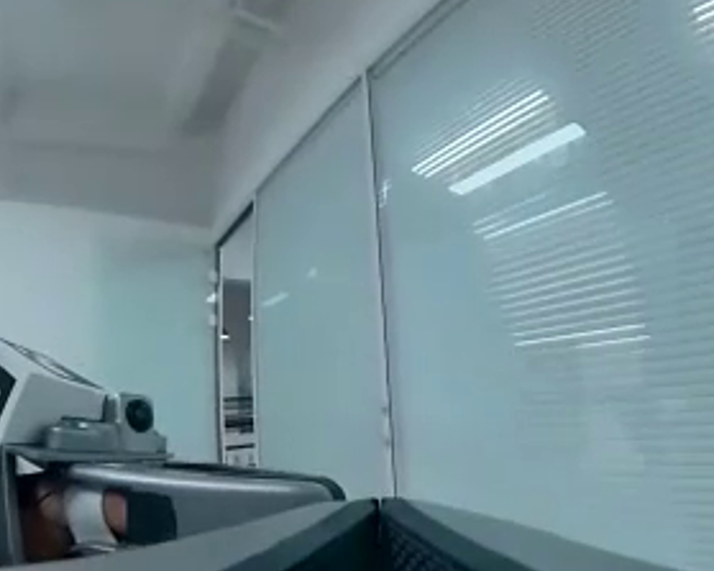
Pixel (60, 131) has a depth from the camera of 101.8 in.
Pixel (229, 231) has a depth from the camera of 111.0 in.
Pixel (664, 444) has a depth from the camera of 20.5 in.
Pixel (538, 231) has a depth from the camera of 31.1 in.
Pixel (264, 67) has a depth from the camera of 95.4 in.
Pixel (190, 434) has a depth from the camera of 106.7 in.
